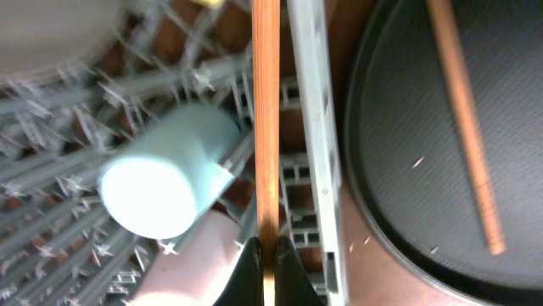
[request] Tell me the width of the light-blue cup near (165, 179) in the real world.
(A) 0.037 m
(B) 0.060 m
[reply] B
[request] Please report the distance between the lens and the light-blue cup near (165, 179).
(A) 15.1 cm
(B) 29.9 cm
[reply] A
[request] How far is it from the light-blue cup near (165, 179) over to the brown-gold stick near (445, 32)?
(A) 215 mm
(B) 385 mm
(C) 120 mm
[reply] A
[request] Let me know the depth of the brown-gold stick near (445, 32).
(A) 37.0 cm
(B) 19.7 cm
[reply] B
